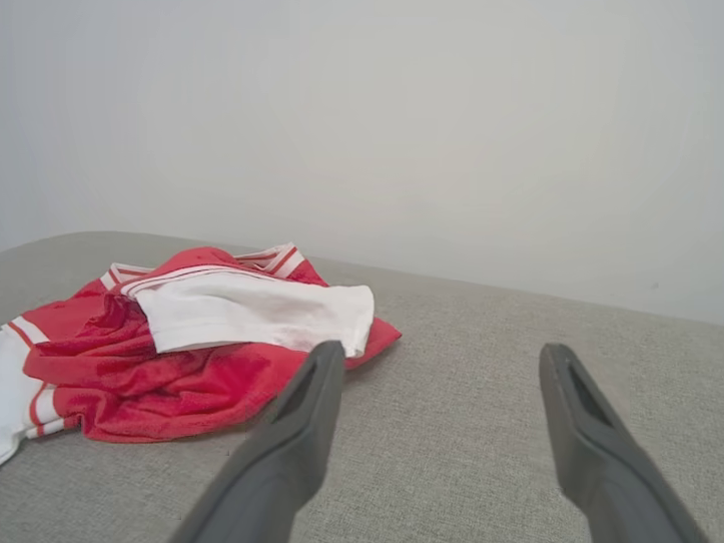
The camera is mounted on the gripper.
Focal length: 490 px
- Depth reading at pixel column 64, row 210? Reply in plain English.
- The depth is 110.7 cm.
- Less than 220 cm from the camera: is that where pixel column 48, row 66 is?
- Yep.
- Which has the larger distance to the camera, pixel column 237, row 420 or pixel column 436, row 332? Reply in plain English.
- I think pixel column 436, row 332.
- What's the spatial distance between pixel column 436, row 332 and pixel column 48, row 66? Reply in plain English.
- Around 92.5 cm, point to point.
- Give an estimate of the distance between pixel column 435, row 455 and pixel column 122, row 303. Reply in plain English.
- Roughly 22.6 cm in a straight line.
- camera distance: pixel column 435, row 455 less than pixel column 122, row 303?
- Yep.
